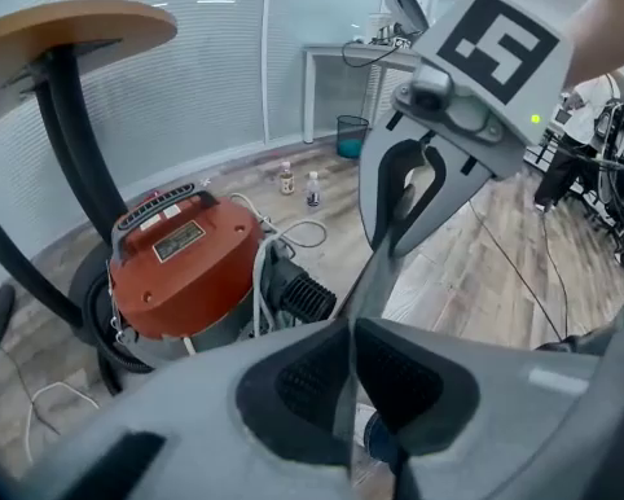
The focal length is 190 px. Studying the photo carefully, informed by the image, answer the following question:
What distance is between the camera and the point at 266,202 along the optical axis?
966 mm

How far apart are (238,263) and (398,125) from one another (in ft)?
0.682

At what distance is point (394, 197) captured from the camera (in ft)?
0.523

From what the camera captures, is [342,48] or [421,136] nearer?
[421,136]

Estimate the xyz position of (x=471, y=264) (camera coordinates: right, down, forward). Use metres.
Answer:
(0.719, 0.090, 0.710)

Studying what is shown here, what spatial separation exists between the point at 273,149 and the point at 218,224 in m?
1.361

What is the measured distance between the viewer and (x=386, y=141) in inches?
5.00

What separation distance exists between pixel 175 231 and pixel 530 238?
1.686 m

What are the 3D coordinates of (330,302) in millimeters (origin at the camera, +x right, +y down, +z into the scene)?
(21, 62, 228)

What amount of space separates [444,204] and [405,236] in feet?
0.127

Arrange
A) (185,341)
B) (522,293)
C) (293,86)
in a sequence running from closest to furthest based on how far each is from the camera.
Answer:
(185,341), (522,293), (293,86)

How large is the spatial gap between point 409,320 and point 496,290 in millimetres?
467

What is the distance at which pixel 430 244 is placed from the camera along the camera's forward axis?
0.794m

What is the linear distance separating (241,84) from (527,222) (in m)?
2.231

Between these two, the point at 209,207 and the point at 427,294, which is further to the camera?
the point at 427,294

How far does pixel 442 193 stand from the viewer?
11.4cm

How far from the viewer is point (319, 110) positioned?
4.498 ft

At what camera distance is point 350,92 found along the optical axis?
139.2 centimetres

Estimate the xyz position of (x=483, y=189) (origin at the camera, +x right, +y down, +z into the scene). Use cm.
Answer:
(136.8, -45.9, 114.2)

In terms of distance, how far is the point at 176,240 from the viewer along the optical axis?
0.221 metres

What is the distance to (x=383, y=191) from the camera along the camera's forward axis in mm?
143

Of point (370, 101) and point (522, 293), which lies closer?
point (522, 293)

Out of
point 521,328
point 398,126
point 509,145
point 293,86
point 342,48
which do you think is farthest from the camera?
point 293,86
